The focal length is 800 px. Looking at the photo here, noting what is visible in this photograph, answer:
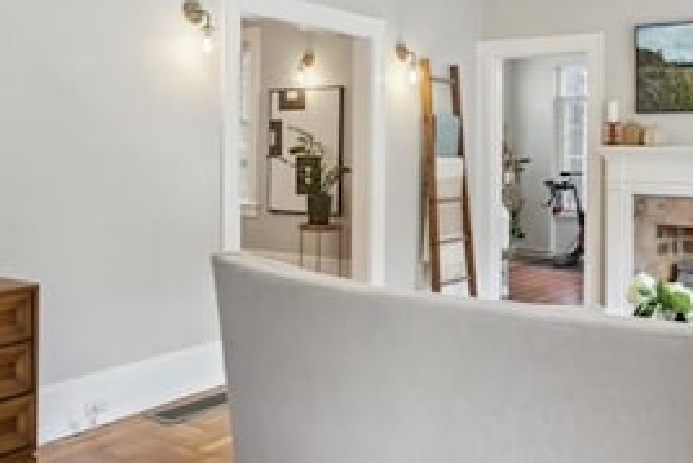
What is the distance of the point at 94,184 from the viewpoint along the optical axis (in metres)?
3.59

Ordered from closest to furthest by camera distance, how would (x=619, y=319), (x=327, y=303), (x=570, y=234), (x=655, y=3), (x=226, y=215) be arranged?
(x=619, y=319)
(x=327, y=303)
(x=226, y=215)
(x=655, y=3)
(x=570, y=234)

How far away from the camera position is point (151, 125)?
12.4 ft

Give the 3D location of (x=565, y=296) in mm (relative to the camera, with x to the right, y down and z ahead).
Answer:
(1899, 543, 6950)

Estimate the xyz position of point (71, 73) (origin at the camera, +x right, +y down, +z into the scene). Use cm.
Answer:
(-115, -68, 344)

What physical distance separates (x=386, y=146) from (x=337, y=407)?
10.8 feet

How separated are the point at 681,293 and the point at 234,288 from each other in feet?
4.98

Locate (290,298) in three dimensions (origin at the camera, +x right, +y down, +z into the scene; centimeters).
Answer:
(-15, 18, 234)

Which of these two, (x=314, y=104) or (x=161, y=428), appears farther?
(x=314, y=104)

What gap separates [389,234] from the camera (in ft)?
17.8

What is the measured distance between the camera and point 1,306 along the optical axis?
9.23 ft

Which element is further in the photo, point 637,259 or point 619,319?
point 637,259

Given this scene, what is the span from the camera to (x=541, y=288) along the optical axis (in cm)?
728

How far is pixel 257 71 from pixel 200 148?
3.06 m

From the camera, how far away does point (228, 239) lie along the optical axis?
4216 millimetres

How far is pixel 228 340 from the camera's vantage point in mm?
2679

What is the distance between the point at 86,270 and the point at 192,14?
4.16ft

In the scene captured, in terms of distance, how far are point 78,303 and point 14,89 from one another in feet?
3.10

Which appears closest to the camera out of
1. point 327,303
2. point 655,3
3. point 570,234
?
point 327,303

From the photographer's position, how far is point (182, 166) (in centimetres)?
396

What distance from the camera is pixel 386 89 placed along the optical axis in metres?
5.27

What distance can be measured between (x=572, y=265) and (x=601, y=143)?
3.22m

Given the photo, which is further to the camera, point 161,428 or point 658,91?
point 658,91
